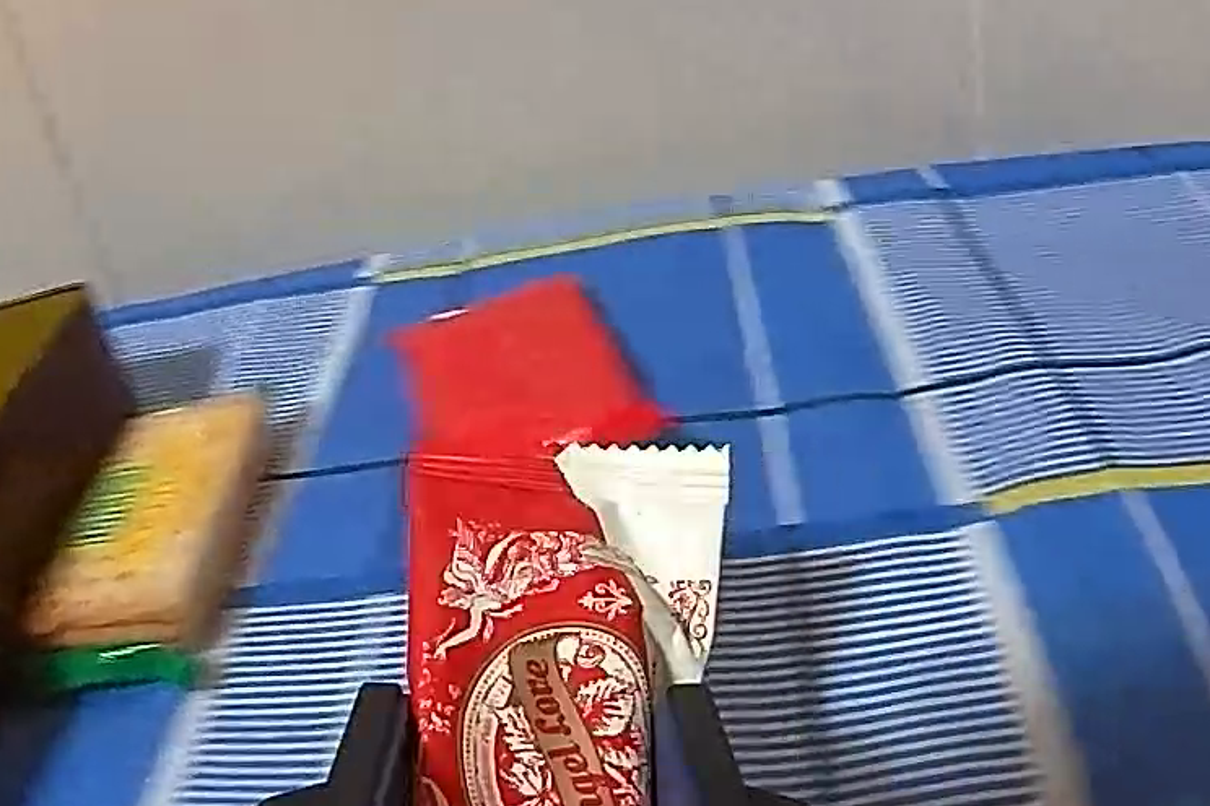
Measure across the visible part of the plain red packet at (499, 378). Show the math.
Actual size ≈ 6.0 cm
Endpoints: (409, 399), (624, 351)
Size in the image = √((624 − 409)² + (399 − 351)²) = 220 px
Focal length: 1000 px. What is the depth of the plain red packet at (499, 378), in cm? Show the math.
Depth = focal length × actual size / size in the image = 1000 × 6.0 / 220 = 27.3 cm
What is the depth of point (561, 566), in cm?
13.3
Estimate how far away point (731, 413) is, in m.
0.257
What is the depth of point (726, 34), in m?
0.369
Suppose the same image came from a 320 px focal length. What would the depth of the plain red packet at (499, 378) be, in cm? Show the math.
Depth = focal length × actual size / size in the image = 320 × 6.0 / 220 = 8.7 cm
